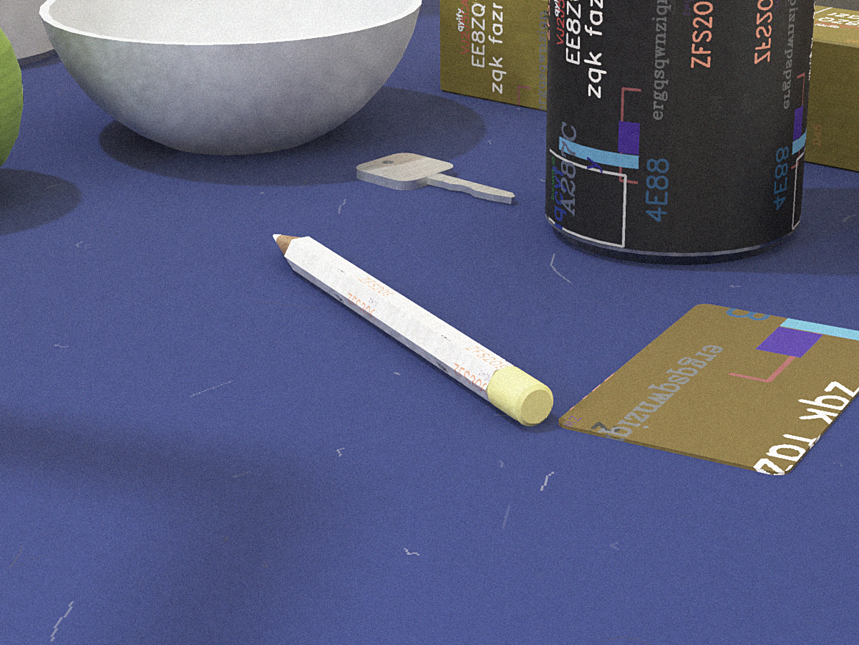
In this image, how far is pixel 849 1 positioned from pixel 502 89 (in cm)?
16.1

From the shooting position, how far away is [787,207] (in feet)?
1.683

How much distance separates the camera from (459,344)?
43.1 centimetres

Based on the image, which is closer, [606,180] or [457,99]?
[606,180]

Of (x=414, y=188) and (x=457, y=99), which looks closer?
(x=414, y=188)

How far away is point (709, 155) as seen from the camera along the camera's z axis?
49.3 cm

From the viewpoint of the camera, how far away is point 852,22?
23.81 inches

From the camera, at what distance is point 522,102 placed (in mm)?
667

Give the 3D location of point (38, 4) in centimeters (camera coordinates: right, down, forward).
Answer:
(-15.6, -12.7, 73.3)

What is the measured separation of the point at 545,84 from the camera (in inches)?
25.89

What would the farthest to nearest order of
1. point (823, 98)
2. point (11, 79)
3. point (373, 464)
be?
point (823, 98) → point (11, 79) → point (373, 464)

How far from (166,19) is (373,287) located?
0.245 m

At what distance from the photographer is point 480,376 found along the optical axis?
1.376 ft

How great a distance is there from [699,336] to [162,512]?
0.498ft

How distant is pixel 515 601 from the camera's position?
33.9 centimetres

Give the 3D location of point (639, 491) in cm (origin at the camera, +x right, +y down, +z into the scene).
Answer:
(4.3, 3.5, 38.0)

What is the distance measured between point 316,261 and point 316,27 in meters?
0.208

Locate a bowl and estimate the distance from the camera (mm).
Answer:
(230, 77), 572 mm

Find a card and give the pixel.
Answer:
(728, 389)
